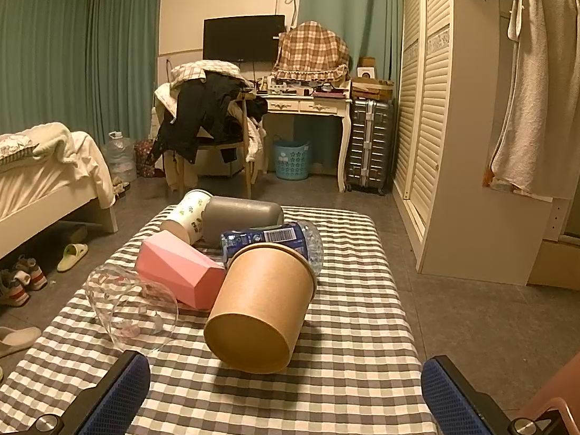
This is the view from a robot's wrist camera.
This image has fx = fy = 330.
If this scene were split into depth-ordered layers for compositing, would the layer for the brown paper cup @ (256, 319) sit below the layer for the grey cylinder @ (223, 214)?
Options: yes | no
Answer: no
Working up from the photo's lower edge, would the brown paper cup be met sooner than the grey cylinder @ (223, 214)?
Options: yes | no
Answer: yes
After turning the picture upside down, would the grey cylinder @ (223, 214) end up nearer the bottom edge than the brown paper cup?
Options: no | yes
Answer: yes
